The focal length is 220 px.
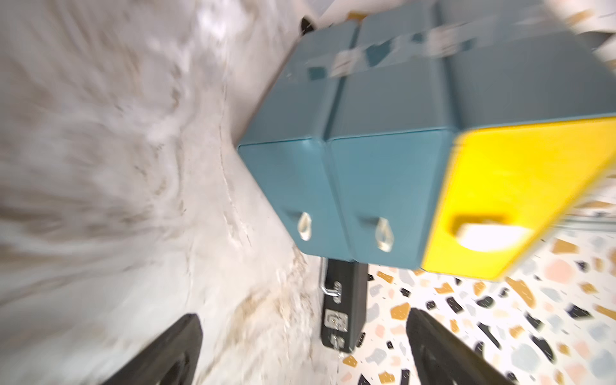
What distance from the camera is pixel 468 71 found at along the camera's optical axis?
5.07 inches

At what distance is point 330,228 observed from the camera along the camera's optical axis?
209 millimetres

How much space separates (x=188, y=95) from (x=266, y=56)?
106 millimetres

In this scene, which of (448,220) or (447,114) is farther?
(448,220)

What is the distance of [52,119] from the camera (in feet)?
0.263

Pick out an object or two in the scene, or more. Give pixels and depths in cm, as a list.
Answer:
- drawer (383, 187): 14.7 cm

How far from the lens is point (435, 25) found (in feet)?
0.575

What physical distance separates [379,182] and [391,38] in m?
0.126

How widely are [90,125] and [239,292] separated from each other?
0.142 meters

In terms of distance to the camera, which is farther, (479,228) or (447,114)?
(479,228)

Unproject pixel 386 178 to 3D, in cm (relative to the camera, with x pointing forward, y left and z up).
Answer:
(14.0, -5.4, 1.3)

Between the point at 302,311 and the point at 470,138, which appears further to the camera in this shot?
the point at 302,311

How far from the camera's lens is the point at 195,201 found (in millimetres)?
138

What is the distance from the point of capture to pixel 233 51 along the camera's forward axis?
0.540 ft

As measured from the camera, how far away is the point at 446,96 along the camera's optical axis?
122mm

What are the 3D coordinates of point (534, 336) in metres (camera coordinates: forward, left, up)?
(0.538, -0.579, -0.318)

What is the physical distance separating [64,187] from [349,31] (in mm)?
252

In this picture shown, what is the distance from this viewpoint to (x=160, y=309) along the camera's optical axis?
0.395 ft
